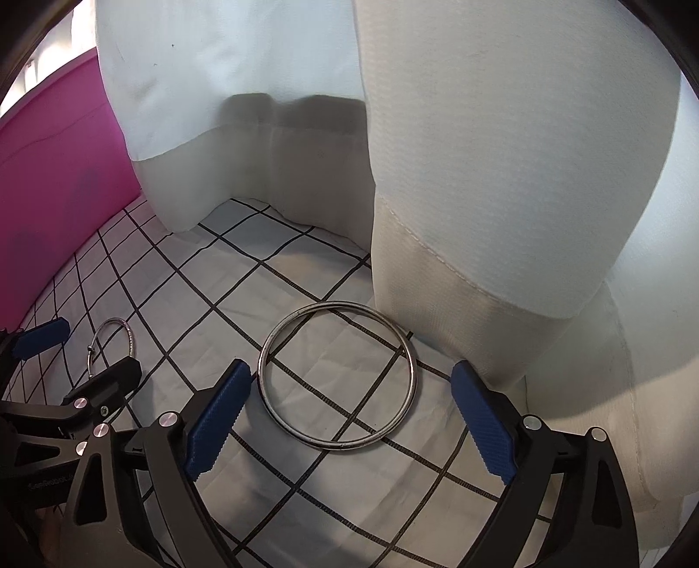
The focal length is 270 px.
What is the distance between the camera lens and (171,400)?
0.342 ft

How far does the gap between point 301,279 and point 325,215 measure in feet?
0.149

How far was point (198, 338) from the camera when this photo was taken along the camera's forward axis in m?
0.125

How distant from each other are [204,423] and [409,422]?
0.081 m

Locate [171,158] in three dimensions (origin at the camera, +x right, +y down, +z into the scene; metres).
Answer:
(-0.121, -0.093, 0.133)

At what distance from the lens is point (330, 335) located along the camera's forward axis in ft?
0.423

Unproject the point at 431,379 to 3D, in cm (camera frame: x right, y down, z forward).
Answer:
(3.7, 3.8, 11.6)

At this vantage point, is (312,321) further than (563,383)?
Yes

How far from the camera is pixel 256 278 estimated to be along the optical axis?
14.8cm

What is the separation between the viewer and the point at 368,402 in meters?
0.110

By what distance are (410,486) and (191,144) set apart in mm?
232

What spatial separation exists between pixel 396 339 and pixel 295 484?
0.267 ft

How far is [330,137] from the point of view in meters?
0.122

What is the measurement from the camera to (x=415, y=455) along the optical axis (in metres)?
0.096

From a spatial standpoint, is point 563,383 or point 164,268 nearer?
point 563,383

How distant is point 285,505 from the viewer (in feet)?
0.270

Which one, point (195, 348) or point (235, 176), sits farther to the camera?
point (235, 176)
